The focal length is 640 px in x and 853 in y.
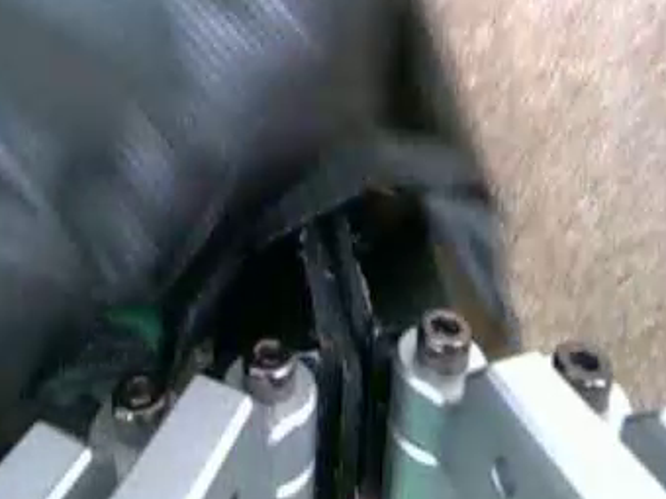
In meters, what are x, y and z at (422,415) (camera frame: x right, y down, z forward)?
(0.012, 0.017, 0.092)

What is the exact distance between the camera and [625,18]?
364 millimetres

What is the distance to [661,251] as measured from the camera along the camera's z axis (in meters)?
0.332

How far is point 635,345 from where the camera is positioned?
0.325 m

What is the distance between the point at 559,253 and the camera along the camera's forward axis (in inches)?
13.52

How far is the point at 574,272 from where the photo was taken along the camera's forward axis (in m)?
0.339

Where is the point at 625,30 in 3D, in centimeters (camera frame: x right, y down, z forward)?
(15.5, -8.9, 36.3)

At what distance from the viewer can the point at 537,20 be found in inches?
14.85

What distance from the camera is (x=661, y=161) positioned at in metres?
0.342

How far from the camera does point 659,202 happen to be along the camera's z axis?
338 millimetres

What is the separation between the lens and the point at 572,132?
0.357 m

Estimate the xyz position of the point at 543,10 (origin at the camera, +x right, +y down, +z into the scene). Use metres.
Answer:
(0.118, -0.103, 0.378)
